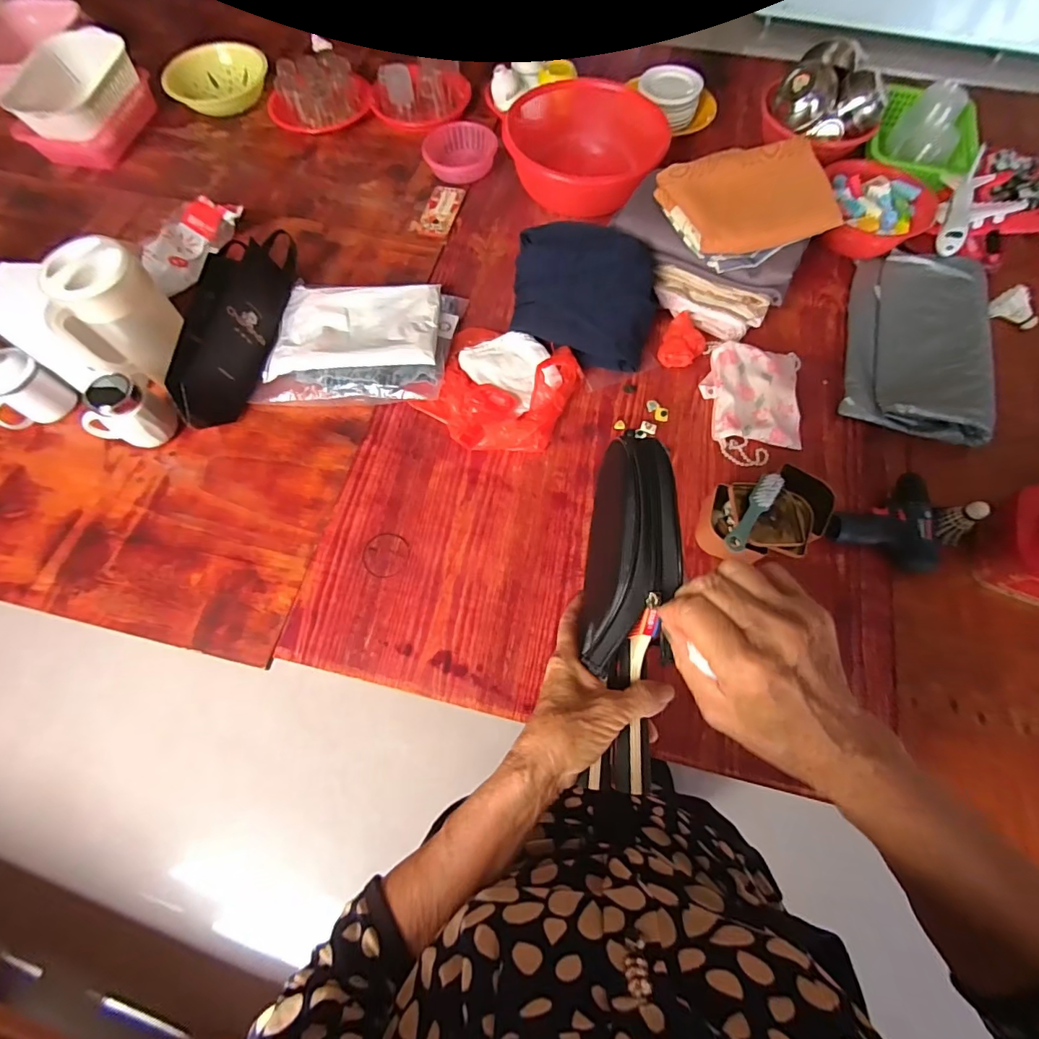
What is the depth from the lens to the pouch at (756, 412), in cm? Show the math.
Opposite edges: (749, 345), (749, 467)
Real size across the view ≈ 22.2 cm
Apparent size = 467 − 345 = 122 px
Focal length ≈ 480 px
Depth = focal length × real size / apparent size = 480 × 22.2 / 122 = 87.3 cm
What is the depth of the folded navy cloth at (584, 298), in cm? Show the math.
Opposite edges: (585, 222), (585, 367)
Real size across the view ≈ 26.9 cm
Apparent size = 367 − 222 = 145 px
Depth = focal length × real size / apparent size = 480 × 26.9 / 145 = 89.0 cm
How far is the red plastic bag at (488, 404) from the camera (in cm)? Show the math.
Opposite edges: (448, 361), (558, 421)
Real size across the view ≈ 22.6 cm
Apparent size = √((558 − 448)² + (421 − 361)²) = 125 px
Depth = focal length × real size / apparent size = 480 × 22.6 / 125 = 86.8 cm
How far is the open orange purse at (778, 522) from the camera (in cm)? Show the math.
Opposite edges: (701, 516), (834, 509)
Real size across the view ≈ 21.2 cm
Apparent size = √((834 − 701)² + (516 − 509)²) = 133 px
Depth = focal length × real size / apparent size = 480 × 21.2 / 133 = 76.5 cm
